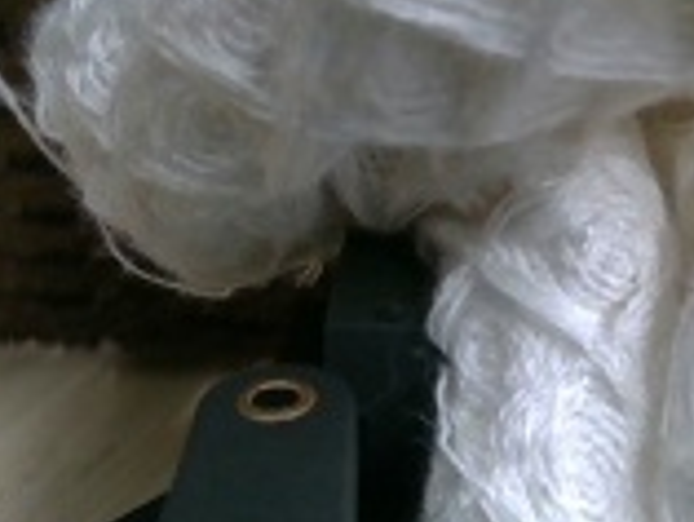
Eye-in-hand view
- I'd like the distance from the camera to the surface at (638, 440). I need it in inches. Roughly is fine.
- Around 3 in.
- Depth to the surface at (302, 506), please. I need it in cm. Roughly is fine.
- Around 6 cm.
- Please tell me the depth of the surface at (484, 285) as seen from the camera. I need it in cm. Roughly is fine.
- Around 7 cm.
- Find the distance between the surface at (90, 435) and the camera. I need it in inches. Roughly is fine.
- Around 7 in.
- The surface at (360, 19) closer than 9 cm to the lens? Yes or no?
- Yes.
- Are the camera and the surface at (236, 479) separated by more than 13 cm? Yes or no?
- No.
